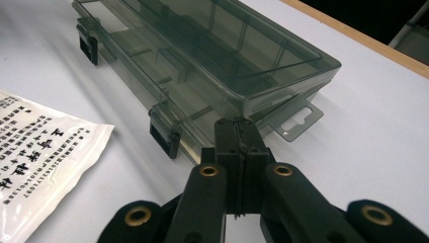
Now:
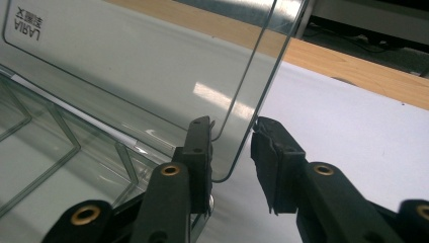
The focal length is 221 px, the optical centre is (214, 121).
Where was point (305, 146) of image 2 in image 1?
[378, 97]
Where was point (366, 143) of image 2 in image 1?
[427, 110]
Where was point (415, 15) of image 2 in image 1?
out of view
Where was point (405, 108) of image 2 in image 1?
out of view
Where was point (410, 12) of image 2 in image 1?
out of view
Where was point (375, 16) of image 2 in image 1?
out of view
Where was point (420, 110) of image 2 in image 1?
out of view
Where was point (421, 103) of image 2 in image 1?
out of view
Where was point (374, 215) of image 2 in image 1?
on the gripper
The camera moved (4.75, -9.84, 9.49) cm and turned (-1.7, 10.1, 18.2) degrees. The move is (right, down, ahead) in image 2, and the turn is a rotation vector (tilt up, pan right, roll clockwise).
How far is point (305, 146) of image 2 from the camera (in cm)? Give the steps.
In image 1: (378, 97)
Lens distortion: small
With the camera's turn undone = (378, 97) rotated by (1.7, -10.1, -18.2) degrees = (311, 53)
Parallax in y = 53 - 146 = -93 px
Pixels from centre = 53 - 121 = -68 px
Depth = (focal length · move down - pixels from centre · move ahead) / parallax = (221 · (-9.84) - (-68) · 9.49) / (-93) = (-2174.64 - (-645.32)) / (-93) = -1529.32 / (-93) = 16.4 cm
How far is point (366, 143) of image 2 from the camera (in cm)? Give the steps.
In image 1: (427, 110)
Lens distortion: small
With the camera's turn undone = (427, 110) rotated by (1.7, -10.1, -18.2) degrees = (351, 53)
Parallax in y = 53 - 143 = -90 px
Pixels from centre = 53 - 121 = -68 px
Depth = (focal length · move down - pixels from centre · move ahead) / parallax = (221 · (-9.84) - (-68) · 9.49) / (-90) = (-2174.64 - (-645.32)) / (-90) = -1529.32 / (-90) = 17.0 cm
